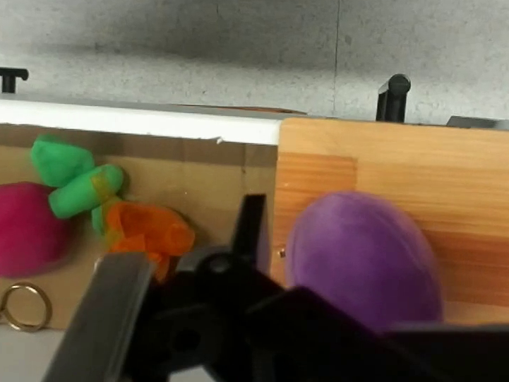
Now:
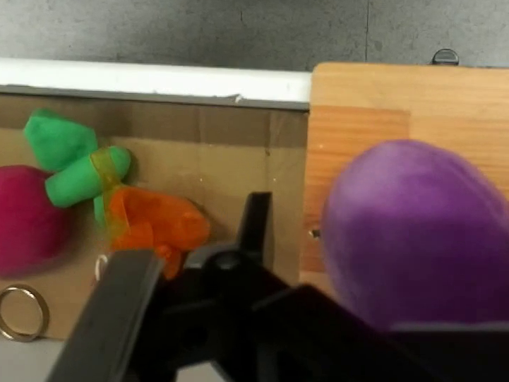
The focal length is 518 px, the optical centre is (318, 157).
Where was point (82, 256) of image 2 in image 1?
[82, 259]
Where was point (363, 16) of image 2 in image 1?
[334, 11]
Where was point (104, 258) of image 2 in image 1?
[99, 260]
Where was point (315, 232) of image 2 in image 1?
[282, 253]
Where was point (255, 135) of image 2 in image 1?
[233, 156]
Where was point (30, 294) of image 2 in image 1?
[34, 291]
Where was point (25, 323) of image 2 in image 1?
[30, 316]
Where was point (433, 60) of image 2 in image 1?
[399, 54]
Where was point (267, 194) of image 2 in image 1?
on the gripper
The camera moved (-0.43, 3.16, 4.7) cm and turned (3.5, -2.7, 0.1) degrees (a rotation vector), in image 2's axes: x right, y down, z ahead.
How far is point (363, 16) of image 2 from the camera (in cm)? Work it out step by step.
In image 1: (334, 11)
Lens distortion: small
Corrected for the turn = (334, 11) rotated by (-3.5, 2.7, -0.1) degrees = (358, 44)
Shift in y = 44 - 16 = 28 px
Pixels from centre = 44 - 157 = -113 px
Depth = (focal length * move down - pixels from centre * move ahead) / shift = (518 * 3.16 - (-113) * 4.7) / 28 = (1636.88 - (-531.1)) / 28 = 2167.98 / 28 = 77.4 cm
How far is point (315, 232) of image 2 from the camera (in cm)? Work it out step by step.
In image 1: (282, 253)
Lens distortion: small
Corrected for the turn = (282, 253) rotated by (-3.5, 2.7, -0.1) degrees = (306, 286)
Shift in y = 286 - 232 = 54 px
Pixels from centre = 286 - 157 = 129 px
Depth = (focal length * move down - pixels from centre * move ahead) / shift = (518 * 3.16 - 129 * 4.7) / 54 = (1636.88 - 606.3) / 54 = 1030.58 / 54 = 19.1 cm
